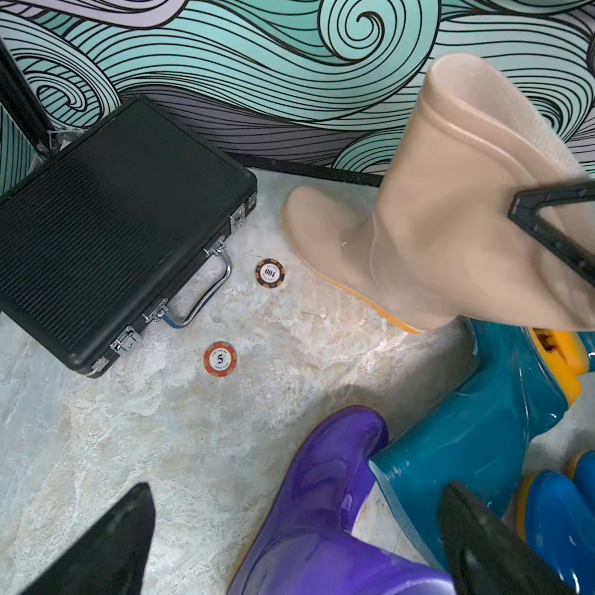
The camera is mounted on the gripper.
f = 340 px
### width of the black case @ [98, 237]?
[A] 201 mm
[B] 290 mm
B

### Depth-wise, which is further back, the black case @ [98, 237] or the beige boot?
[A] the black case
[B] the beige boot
A

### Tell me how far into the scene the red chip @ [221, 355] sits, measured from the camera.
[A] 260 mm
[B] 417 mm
B

